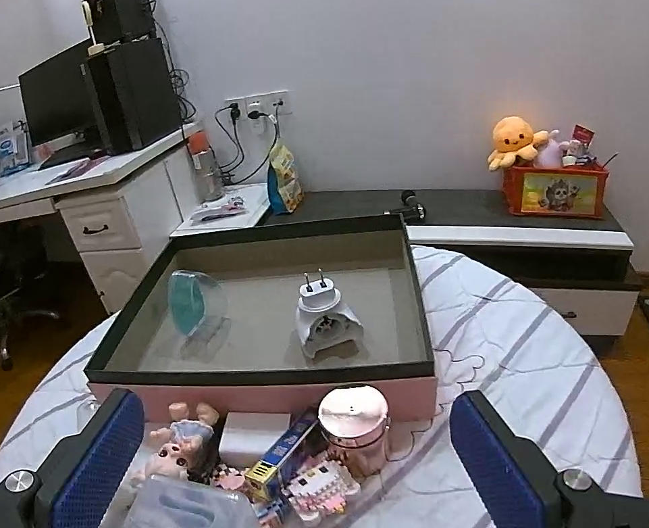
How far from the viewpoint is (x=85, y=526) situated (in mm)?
64

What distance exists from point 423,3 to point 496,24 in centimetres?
24.2

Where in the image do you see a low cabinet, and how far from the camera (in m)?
(519, 232), 1.104 m

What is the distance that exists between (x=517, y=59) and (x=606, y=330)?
35.68 inches

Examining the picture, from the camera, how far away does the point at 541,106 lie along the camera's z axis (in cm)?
119.0

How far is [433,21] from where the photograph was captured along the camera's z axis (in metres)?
1.140

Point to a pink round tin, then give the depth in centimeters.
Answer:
(354, 428), 24.0 centimeters

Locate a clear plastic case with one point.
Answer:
[195,305]

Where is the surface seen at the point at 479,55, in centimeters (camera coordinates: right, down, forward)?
(50.6, -67.1, 116.2)

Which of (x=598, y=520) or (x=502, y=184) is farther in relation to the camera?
(x=502, y=184)

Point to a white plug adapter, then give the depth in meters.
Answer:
(327, 319), 0.353 meters

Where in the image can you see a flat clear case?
(204, 526)

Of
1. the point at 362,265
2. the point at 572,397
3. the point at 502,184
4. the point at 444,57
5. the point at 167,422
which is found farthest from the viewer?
the point at 502,184

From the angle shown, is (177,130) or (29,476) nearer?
(29,476)

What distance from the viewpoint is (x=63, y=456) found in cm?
7.0

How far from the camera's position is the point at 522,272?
3.667ft

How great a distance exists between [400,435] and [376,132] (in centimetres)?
125.0

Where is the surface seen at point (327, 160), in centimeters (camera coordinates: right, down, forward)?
(1.5, -37.3, 147.7)

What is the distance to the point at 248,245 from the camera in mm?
489

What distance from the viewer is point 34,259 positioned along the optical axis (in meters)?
1.589

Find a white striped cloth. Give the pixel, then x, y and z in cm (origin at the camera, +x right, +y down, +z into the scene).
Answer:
[505,361], at (15.4, 8.0, 32.3)

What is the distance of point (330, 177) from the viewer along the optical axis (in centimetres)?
150.8

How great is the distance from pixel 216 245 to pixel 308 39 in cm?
106.2
